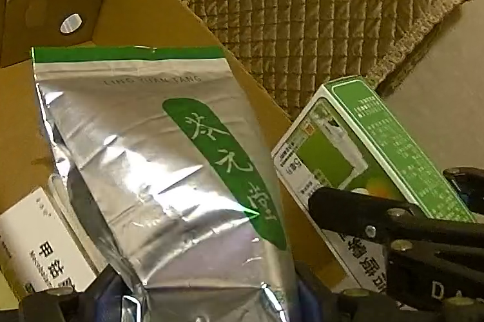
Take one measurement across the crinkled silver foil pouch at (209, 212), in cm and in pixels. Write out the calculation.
Actual size ~ 5.3 cm
Edge pixels: (95, 242), (279, 194)
Apparent size = sqrt((279 - 95)**2 + (242 - 194)**2) = 190 px
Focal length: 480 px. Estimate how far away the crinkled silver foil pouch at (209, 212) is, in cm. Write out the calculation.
Depth = focal length * actual size / apparent size = 480 * 5.3 / 190 = 13.4 cm
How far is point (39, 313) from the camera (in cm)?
8.9
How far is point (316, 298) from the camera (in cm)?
11.0
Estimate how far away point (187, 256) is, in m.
0.123
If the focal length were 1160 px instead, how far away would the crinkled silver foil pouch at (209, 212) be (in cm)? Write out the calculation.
Depth = focal length * actual size / apparent size = 1160 * 5.3 / 190 = 32.4 cm
